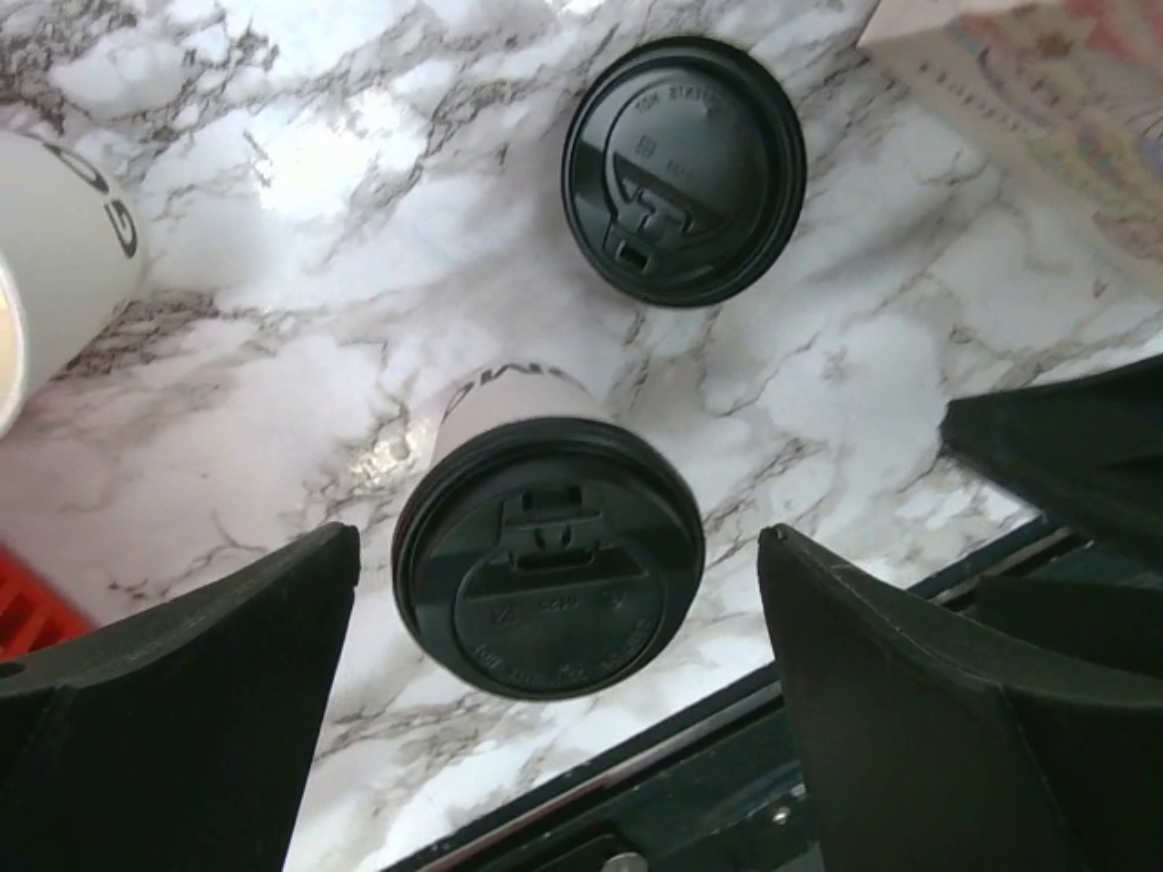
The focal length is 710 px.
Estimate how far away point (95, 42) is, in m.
0.223
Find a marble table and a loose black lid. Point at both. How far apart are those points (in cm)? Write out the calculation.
Marble table: pixel (275, 109), depth ≈ 23.9 cm
Loose black lid: pixel (682, 168), depth ≈ 26.4 cm
Offset across the image ≈ 14.2 cm
Depth offset = 26.4 − 23.9 = 2.5 cm
Distance = √(offset across the image² + depth offset²) = √(14.2² + 2.5²) = 14.4 cm
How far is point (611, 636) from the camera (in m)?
0.206
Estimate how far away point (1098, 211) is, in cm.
28.2
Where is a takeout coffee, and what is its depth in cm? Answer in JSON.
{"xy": [544, 554], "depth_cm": 18.9}
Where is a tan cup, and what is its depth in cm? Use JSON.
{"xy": [55, 253], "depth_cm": 17.6}
